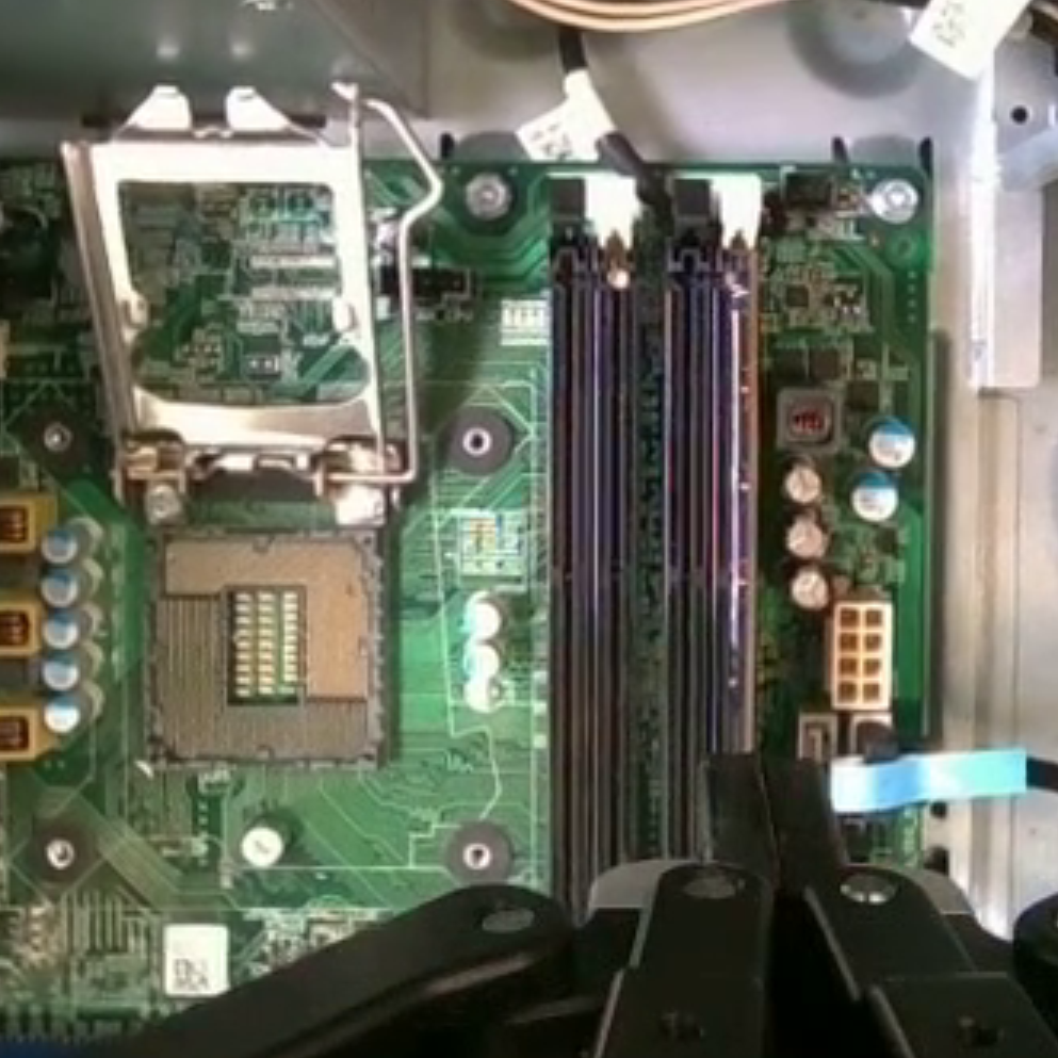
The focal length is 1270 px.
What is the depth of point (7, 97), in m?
0.21
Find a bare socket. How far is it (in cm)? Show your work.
Position in the image: (260, 647)
Edge pixels: (151, 648), (381, 648)
Apparent size = 381 - 151 = 230 px
Real size ≈ 4.1 cm
Distance from the camera = focal length × real size / apparent size = 1270 × 4.1 / 230 = 22.6 cm
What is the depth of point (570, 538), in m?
0.22
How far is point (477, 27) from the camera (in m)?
0.23
